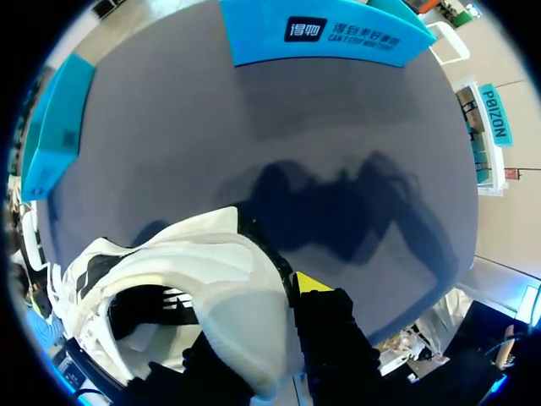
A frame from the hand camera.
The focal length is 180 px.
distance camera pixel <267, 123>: The distance between the lens and pixel <267, 123> is 230 mm.
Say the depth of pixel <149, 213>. The range from the camera to pixel <149, 213> is 221 mm.
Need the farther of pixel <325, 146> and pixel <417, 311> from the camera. Out of pixel <325, 146> and pixel <417, 311>, the one further from the camera is pixel <417, 311>.
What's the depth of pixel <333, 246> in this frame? Along the camera's viewing axis, pixel <333, 246> is 257 mm out.
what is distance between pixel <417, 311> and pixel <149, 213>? The distance from pixel <417, 311> to pixel <149, 213> is 630 mm.
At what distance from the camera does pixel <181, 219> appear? The distance from the camera to pixel <181, 219> comes out to 229 mm.
